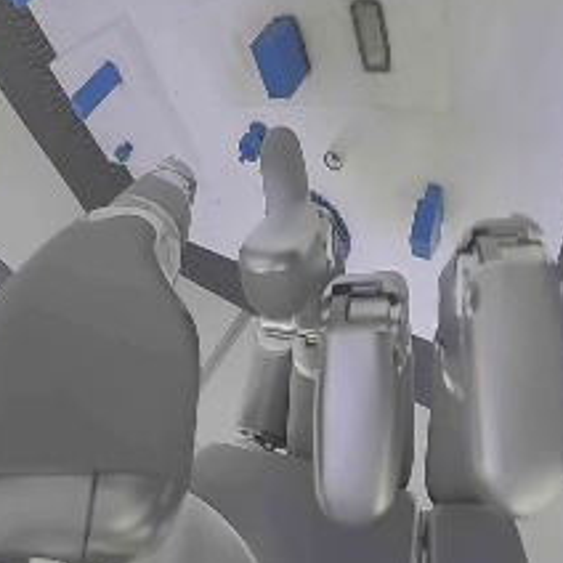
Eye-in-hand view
Query: depth check: the point at (x=532, y=158) vs the point at (x=22, y=168), which is farther
Result: The point at (x=22, y=168)
Query: In the actual world, the point at (x=57, y=213) is how far from the point at (x=394, y=59)?
Result: 160.1 centimeters
Query: What is the direct line distance between the point at (x=19, y=57) and the point at (x=118, y=35)?
Result: 27.2 centimeters
Query: From the camera, how far is the point at (x=394, y=59)?
Result: 11.6 centimeters
Query: the depth at the point at (x=312, y=62)?
Result: 13.6 centimeters
Query: How far does the point at (x=19, y=57) lie from the point of view of this shot?
Result: 32.2 centimeters
Query: Tell me how far into the scene the point at (x=57, y=213) sits, measured from the camera.
Result: 134.3 centimeters
